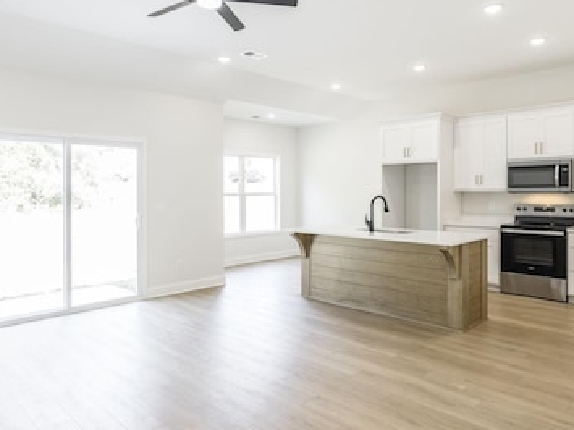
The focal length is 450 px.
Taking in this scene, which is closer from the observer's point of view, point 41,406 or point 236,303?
point 41,406

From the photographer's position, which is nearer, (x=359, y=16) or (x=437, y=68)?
(x=359, y=16)

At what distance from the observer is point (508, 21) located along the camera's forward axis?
4.22m

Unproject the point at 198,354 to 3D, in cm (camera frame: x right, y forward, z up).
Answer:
(-74, 384, -116)

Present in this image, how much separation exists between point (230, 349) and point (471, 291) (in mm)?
2401

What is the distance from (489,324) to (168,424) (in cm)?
330

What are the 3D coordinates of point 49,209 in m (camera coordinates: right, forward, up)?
(-2.66, 5.06, 0.07)

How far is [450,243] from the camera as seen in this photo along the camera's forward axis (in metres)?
4.28

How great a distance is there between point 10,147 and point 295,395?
3.93 m

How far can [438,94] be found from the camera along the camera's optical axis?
6.99 m

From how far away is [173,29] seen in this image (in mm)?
4369

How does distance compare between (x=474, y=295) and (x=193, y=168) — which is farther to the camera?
(x=193, y=168)

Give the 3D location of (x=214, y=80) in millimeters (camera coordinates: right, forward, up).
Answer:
(-952, 5842, 1782)

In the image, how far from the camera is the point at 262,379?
3.33m

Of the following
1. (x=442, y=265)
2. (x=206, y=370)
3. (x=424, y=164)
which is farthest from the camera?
(x=424, y=164)

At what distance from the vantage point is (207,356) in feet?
12.5

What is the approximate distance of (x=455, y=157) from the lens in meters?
6.48

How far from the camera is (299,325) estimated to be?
181 inches

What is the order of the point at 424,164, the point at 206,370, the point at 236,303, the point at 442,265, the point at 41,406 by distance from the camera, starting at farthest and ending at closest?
the point at 424,164 → the point at 236,303 → the point at 442,265 → the point at 206,370 → the point at 41,406

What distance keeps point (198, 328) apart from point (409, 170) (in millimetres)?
4702

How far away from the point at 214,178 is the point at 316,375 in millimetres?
3801

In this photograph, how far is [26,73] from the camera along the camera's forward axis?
4.74m

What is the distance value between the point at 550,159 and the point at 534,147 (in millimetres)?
238
